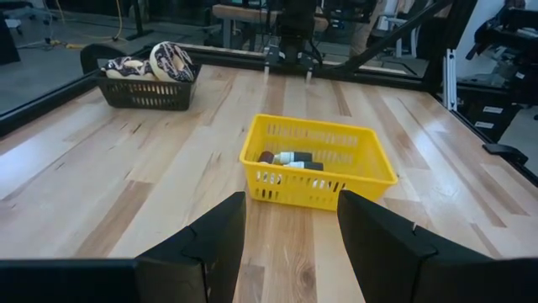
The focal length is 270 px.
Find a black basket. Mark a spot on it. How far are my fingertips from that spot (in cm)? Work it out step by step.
Where the fingertips would meet: at (296, 201), depth ≈ 11.0 cm
Black basket: at (129, 93), depth ≈ 44.1 cm
Forward = object depth − fingertip depth = 44.1 − 11.0 = 33.1 cm
Right of the fingertips ≈ -24.0 cm
Down from the fingertips ≈ -11.7 cm
Distance = √(forward² + right² + down²) = √(33.1² + (-24.0)² + (-11.7)²) = 42.5 cm
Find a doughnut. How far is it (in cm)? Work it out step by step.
Pixel: (171, 62)
Opposite edges: (150, 61), (192, 61)
Apparent size = 192 − 150 = 42 px
Actual size ≈ 7.5 cm
Depth = focal length × actual size ÷ apparent size = 270 × 7.5 ÷ 42 = 48.2 cm
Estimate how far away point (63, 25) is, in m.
4.37
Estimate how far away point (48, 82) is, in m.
2.69
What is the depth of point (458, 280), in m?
0.05
